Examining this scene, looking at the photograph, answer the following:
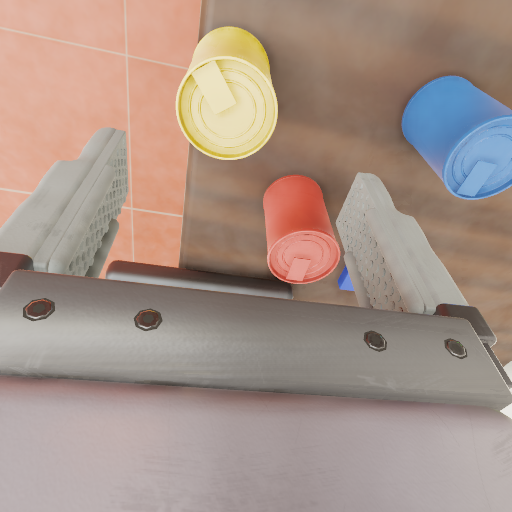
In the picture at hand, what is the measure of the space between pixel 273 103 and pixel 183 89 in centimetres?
4.9

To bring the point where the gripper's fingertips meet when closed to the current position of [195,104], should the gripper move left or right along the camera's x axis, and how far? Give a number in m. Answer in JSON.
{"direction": "left", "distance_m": 0.027}

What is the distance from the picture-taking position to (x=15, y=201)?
1.22 metres

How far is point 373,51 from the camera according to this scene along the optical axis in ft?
0.80

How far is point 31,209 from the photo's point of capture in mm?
89

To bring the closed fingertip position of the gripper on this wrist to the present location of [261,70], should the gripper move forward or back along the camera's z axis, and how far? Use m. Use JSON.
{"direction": "forward", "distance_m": 0.028}

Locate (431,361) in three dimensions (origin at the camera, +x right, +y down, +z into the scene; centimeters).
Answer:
(3.4, 2.0, 6.7)

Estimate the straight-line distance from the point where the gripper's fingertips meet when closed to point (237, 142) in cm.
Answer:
6.5

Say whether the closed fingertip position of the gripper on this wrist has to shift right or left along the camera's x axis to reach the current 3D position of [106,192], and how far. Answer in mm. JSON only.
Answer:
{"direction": "left", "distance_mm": 40}

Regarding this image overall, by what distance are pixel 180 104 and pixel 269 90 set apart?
0.05m

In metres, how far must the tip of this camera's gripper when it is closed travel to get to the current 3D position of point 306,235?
0.11

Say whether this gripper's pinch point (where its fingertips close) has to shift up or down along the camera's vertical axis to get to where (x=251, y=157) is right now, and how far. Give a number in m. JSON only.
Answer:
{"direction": "up", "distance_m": 0.051}

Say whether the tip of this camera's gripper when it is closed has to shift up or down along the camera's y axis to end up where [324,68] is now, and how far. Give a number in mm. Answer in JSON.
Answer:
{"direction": "up", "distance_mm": 102}

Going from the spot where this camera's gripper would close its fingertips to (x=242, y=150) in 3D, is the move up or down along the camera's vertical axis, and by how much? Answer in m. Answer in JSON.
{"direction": "up", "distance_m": 0.031}

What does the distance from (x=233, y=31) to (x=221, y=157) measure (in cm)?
8.6

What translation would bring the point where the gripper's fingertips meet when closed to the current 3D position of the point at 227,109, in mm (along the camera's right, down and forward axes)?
(-10, -49, 42)

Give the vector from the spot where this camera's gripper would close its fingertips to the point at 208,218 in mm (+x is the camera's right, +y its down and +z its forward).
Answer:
(-40, -4, 185)

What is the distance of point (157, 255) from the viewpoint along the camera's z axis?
4.619 feet

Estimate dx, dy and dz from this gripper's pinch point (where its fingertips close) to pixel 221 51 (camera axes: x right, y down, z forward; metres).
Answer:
(-0.012, -0.075, 0.032)

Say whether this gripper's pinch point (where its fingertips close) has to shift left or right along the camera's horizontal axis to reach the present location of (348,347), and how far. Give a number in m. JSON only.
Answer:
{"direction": "right", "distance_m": 0.023}
